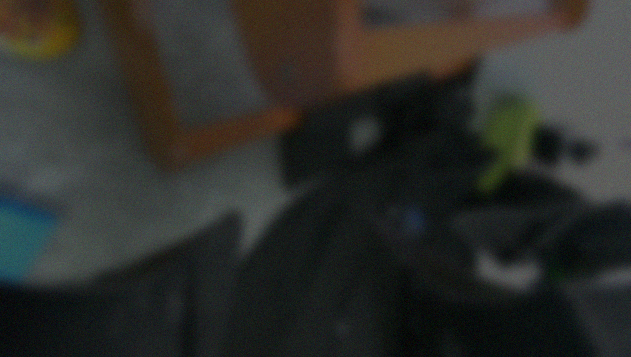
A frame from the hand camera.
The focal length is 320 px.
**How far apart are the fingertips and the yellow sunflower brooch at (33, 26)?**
0.166 m

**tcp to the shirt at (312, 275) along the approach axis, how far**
0.053 m

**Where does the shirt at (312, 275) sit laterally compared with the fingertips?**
right by 0.004 m

